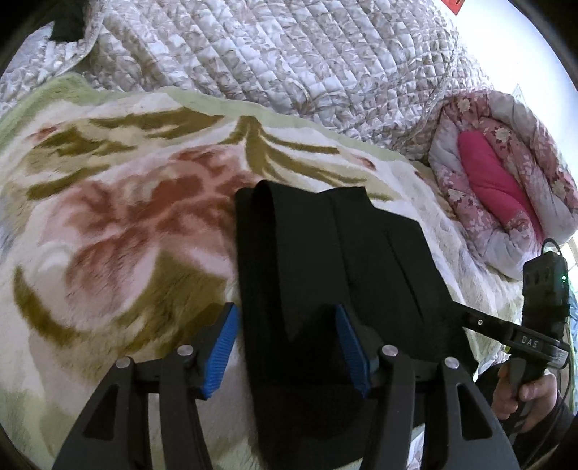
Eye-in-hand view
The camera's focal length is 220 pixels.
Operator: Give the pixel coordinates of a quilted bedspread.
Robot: (289,58)
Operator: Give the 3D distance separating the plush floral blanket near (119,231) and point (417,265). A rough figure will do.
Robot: around 26 centimeters
